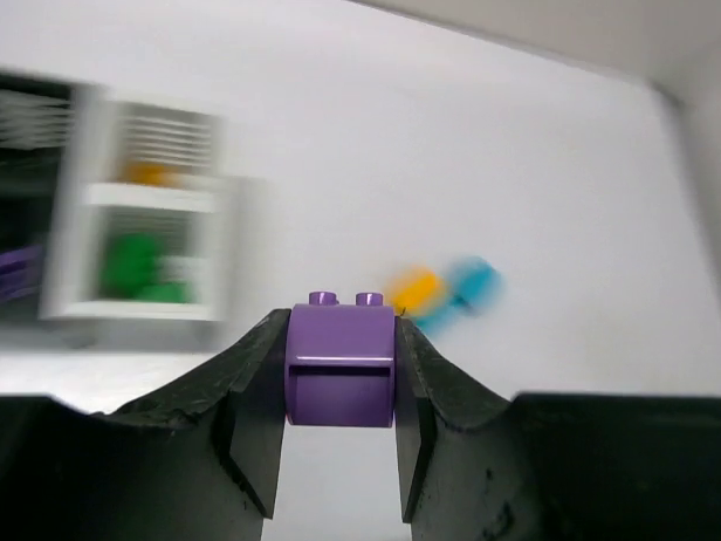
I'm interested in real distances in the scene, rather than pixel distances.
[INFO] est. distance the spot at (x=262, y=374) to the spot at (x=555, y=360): 551 mm
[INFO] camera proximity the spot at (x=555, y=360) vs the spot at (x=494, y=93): the spot at (x=555, y=360)
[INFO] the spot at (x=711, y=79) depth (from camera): 796 mm
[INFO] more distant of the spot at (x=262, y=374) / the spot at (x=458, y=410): the spot at (x=262, y=374)
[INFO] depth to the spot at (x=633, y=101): 824 mm
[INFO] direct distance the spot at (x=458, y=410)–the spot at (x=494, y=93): 730 mm
